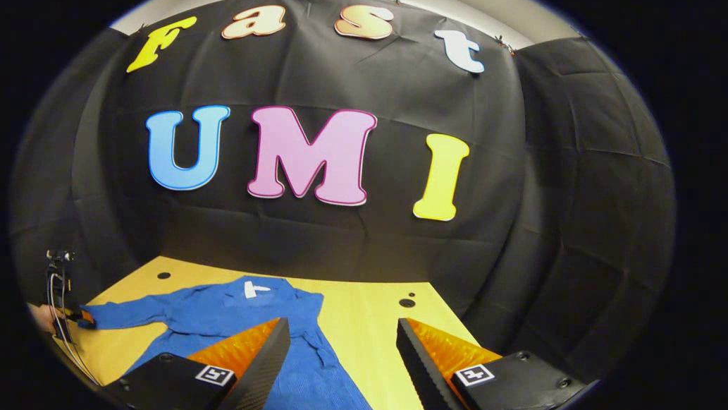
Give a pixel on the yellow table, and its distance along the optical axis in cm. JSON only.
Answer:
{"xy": [366, 315], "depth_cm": 56.6}

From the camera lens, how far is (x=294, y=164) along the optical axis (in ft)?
2.054

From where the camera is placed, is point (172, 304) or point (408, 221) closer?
point (172, 304)

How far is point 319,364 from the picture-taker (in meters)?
0.348

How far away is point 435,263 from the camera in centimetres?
79.0

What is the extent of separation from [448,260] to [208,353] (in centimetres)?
84.4

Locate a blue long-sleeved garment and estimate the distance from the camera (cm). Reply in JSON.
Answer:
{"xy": [302, 386], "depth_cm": 27.6}

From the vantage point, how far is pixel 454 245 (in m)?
0.785

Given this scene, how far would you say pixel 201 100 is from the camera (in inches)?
20.78

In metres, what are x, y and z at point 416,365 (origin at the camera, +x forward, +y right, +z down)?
(0.088, 0.031, 0.094)

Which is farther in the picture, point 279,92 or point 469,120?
point 469,120

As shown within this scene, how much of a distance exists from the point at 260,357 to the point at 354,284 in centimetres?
70.7

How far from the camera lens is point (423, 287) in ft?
2.520

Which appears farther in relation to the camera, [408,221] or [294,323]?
[408,221]

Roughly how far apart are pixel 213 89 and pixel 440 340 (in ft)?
2.832

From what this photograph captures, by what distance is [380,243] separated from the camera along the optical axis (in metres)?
0.735

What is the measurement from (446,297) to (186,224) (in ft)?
3.522

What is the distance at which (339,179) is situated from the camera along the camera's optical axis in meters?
0.659

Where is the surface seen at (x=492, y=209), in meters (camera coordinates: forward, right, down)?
(0.782, 0.503, 0.009)
